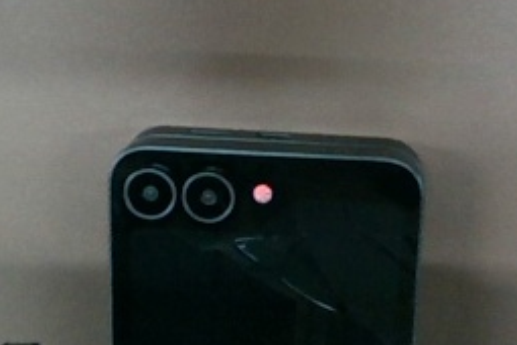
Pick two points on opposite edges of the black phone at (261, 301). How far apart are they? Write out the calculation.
Physical size ≈ 6.9 cm
Edge pixels: (113, 294), (414, 309)
Apparent size = sqrt((414 - 113)^2 + (309 - 294)^2) = 301 px
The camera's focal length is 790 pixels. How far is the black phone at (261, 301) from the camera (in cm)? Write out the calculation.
Distance from the camera = focal length * physical size / apparent size = 790 * 6.9 / 301 = 18.1 cm
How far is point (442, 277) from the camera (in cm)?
19.3
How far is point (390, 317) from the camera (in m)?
0.179
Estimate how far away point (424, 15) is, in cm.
18.0
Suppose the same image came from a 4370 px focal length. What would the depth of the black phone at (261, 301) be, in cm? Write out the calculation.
Distance from the camera = focal length * physical size / apparent size = 4370 * 6.9 / 301 = 100.2 cm
